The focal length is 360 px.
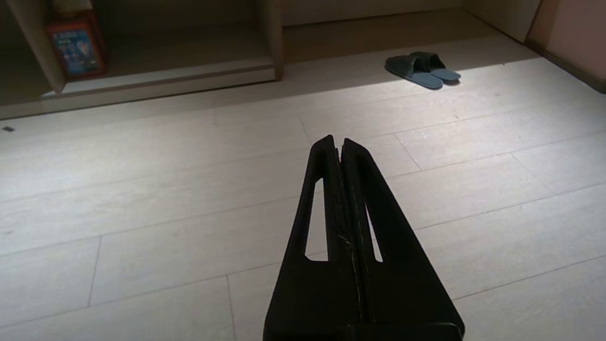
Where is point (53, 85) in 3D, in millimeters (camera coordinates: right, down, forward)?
(-876, -298, 1278)

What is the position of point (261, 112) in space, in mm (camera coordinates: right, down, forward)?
(-149, -210, 1319)

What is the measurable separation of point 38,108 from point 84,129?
0.213m

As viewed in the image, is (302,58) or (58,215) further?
(302,58)

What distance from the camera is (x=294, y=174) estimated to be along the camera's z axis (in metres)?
1.079

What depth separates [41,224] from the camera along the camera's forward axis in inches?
37.67

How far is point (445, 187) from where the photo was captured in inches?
40.25

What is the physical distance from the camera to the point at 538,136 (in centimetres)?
117.6

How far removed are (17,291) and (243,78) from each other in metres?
0.972

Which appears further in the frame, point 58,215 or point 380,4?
point 380,4

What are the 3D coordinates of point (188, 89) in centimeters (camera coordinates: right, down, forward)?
(-44.2, -31.4, 141.0)

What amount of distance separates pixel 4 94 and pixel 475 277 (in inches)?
63.75

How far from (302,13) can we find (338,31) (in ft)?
0.699

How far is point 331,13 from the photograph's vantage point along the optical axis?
1.889m

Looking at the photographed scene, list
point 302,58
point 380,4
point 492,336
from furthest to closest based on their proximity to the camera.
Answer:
1. point 380,4
2. point 302,58
3. point 492,336

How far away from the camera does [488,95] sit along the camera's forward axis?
137.7cm

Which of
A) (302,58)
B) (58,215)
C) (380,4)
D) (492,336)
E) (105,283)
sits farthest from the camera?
(380,4)

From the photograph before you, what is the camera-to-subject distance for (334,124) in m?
1.259

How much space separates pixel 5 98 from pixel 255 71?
0.884 meters

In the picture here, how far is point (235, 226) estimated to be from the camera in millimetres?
944

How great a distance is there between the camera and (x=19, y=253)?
89.7 centimetres

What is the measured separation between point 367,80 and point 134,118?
35.41 inches

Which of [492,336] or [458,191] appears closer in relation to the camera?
[492,336]
